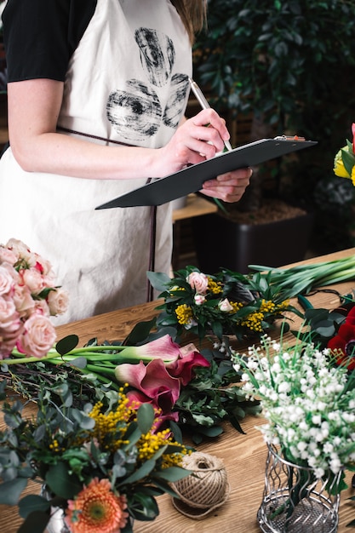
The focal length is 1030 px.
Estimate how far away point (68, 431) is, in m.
1.044
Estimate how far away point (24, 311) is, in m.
1.061
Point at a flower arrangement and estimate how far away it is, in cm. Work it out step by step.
Pixel: (218, 302)
Opposite edges: (160, 295), (296, 311)
Span in pixels = √((296 - 160)² + (311 - 295)²) = 137 px
True span ≈ 19.0 cm
Depth = focal length × true span / span in pixels = 1030 × 19.0 / 137 = 142.8 cm
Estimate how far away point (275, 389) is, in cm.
107.3
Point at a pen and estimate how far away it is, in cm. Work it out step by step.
Pixel: (204, 104)
Opposite edges: (189, 77), (230, 150)
Span in pixels = √((230 - 189)² + (150 - 77)²) = 84 px
True span ≈ 11.5 cm
Depth = focal length × true span / span in pixels = 1030 × 11.5 / 84 = 141.0 cm
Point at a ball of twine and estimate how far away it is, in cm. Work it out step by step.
Pixel: (201, 485)
Opposite edges: (191, 517), (211, 455)
Span in pixels = √((211 - 191)² + (517 - 455)²) = 65 px
True span ≈ 7.2 cm
Depth = focal length × true span / span in pixels = 1030 × 7.2 / 65 = 114.1 cm
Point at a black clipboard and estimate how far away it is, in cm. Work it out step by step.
Pixel: (208, 171)
Opposite edges: (97, 209), (315, 140)
Span in pixels = √((315 - 97)² + (209 - 140)²) = 229 px
True span ≈ 30.5 cm
Depth = focal length × true span / span in pixels = 1030 × 30.5 / 229 = 137.2 cm
